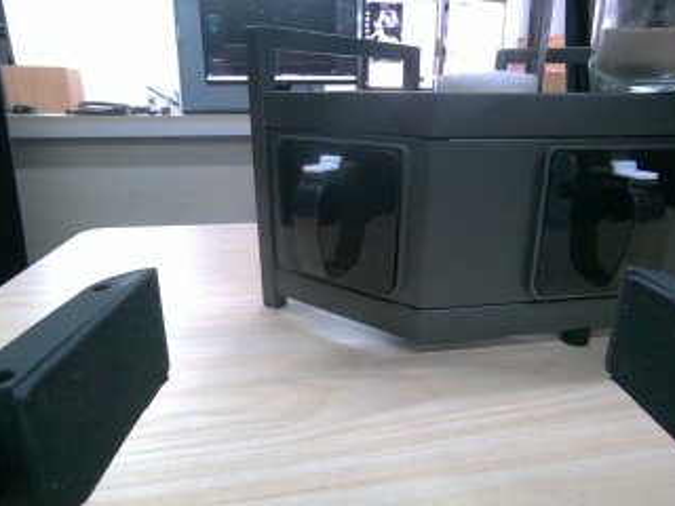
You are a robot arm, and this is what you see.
How much greater is the camera distance to the point at x=302, y=275 than to the point at x=595, y=119? (Unit: cm) Roughly is fine. Digits only. Answer: 5
How much greater is the camera distance to the point at x=125, y=117 than to the point at x=39, y=285? (Unit: cm) Roughly is fine. Digits only. Answer: 114
How much greater is the camera distance to the point at x=102, y=119 than to the point at x=374, y=201? (Unit: cm) Roughly is fine. Digits only. Answer: 122
Distance of the point at x=195, y=159 from the lens? (Unit: cm) Roughly is fine. Digits only. Answer: 152
Based on this photo, what's the distance between the point at x=195, y=159 and the point at x=125, y=117? (Unit: cm) Roughly is fine. Digits only. Answer: 24
